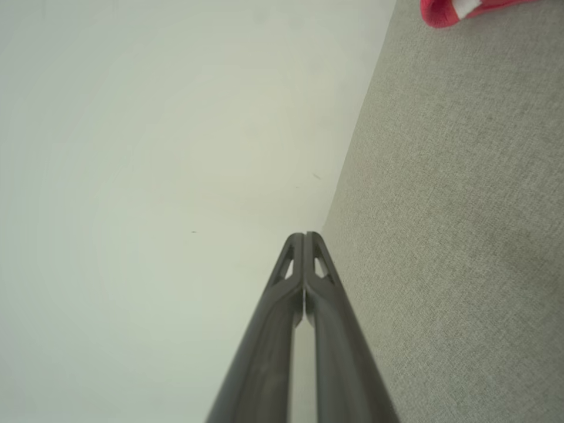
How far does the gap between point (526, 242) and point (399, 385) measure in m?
0.15

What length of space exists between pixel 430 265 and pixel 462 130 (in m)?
0.10

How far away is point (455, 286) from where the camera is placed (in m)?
0.17

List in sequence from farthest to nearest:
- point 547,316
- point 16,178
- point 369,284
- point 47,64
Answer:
point 16,178 → point 47,64 → point 369,284 → point 547,316

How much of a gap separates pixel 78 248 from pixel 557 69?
2.170ft

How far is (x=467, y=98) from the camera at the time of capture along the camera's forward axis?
19.2 centimetres

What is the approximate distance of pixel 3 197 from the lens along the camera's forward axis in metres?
0.50

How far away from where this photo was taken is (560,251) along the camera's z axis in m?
0.12

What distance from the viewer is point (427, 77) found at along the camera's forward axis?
25.3 cm

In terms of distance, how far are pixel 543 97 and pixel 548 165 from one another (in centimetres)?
3.7

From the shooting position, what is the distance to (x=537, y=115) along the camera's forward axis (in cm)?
13.6

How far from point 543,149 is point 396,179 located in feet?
0.49

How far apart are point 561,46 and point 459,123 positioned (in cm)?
7.1

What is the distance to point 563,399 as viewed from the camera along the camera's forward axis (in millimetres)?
103

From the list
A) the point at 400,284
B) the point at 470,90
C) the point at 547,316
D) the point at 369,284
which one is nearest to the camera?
the point at 547,316

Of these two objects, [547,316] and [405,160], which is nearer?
[547,316]

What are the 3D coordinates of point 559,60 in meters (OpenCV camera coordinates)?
(0.137, -0.076, 0.129)

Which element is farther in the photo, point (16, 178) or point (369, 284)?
point (16, 178)

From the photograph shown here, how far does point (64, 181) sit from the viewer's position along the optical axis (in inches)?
19.75

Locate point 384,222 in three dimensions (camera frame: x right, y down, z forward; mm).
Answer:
(104, 11, 284)

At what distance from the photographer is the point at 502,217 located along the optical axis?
0.15 m

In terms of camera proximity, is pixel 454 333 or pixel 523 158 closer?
pixel 523 158

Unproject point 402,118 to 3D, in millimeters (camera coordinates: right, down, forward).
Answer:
(123, -95, 289)
